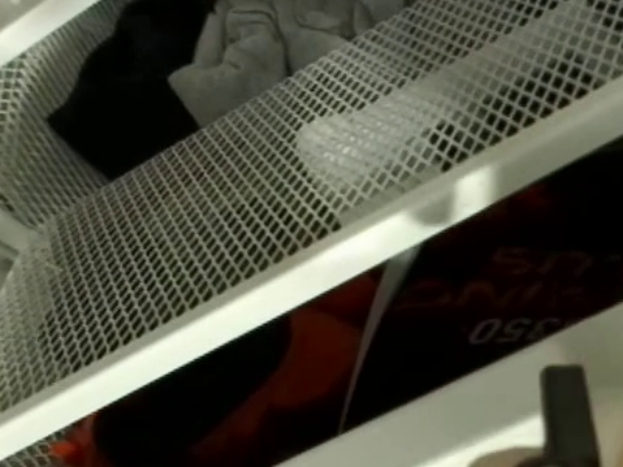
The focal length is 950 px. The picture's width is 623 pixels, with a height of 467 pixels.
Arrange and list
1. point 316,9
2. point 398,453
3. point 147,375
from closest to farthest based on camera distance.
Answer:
point 398,453
point 147,375
point 316,9

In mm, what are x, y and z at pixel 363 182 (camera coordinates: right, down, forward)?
(16, -15, 284)

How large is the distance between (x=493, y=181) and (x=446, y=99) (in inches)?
2.62

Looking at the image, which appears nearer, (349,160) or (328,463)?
(328,463)

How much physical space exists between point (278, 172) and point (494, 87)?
81 millimetres

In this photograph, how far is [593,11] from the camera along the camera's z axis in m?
0.271

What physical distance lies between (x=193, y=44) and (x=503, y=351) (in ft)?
0.894

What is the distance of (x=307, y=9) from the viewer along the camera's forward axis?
0.494m

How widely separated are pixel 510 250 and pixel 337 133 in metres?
0.066

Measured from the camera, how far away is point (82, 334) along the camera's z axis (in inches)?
13.07

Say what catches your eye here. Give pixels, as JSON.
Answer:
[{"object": "white wire-mesh basket", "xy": [559, 63]}]

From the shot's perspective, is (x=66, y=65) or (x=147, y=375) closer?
(x=147, y=375)

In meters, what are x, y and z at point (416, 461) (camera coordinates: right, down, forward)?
(0.021, 0.046, 0.190)

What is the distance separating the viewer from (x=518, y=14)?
29.6 centimetres

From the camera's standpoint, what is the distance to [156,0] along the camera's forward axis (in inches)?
20.83

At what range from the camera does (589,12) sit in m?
0.271

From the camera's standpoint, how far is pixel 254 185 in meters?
0.325

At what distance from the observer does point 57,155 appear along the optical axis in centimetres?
51.9
